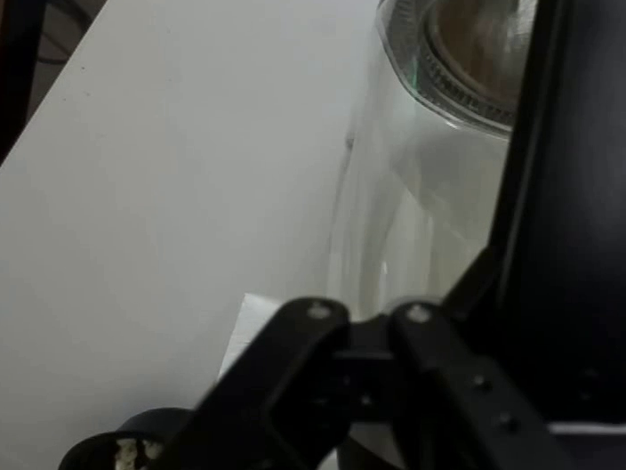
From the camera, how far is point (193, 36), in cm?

Depth: 40.9 centimetres.

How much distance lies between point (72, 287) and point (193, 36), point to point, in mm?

Straight line: 232 millimetres.

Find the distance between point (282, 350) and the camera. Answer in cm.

Somewhere near 11.2 centimetres.

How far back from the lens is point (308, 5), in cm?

38.0 centimetres from the camera.

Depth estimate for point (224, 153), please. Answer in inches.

Point (224, 153) sits about 17.5 inches away.

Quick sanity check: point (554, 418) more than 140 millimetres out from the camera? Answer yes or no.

no

